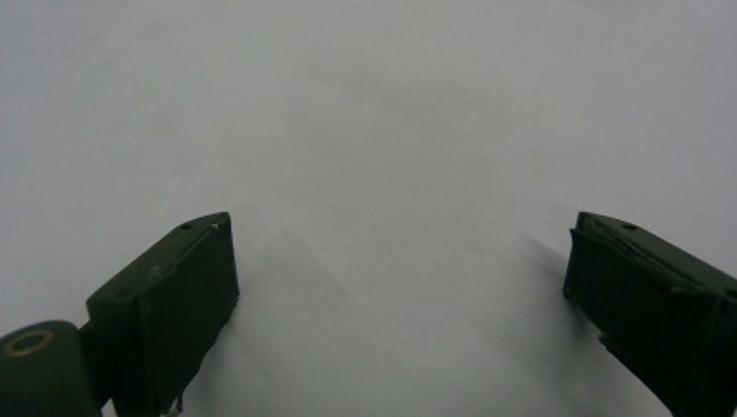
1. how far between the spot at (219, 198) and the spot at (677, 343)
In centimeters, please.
11.0cm
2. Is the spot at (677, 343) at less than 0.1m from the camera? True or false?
true
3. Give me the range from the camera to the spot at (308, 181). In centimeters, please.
11.4cm
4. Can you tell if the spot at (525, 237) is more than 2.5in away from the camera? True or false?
true
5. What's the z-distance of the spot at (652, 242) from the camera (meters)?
0.072m
